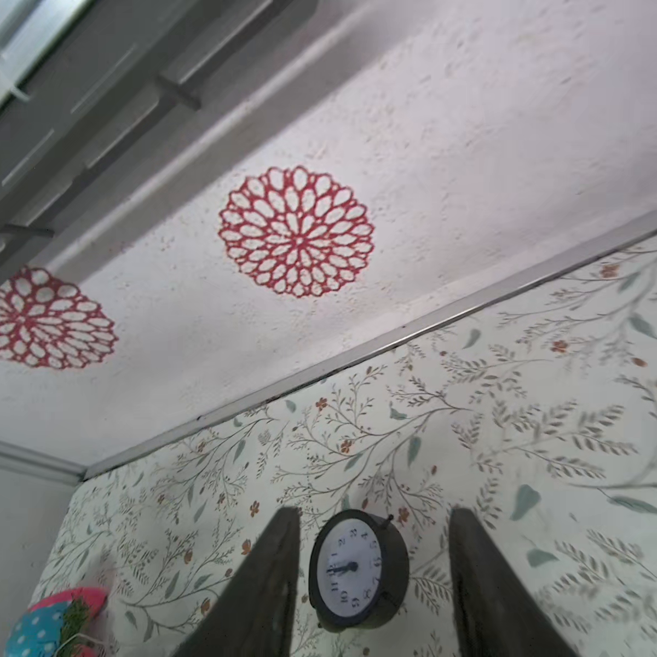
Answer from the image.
how far to the small clock at pixel [358, 562] from gripper tips in each direction
[A] 16 millimeters left, 247 millimeters up, 146 millimeters forward [B] 16 millimeters left, 247 millimeters down, 146 millimeters forward
[B]
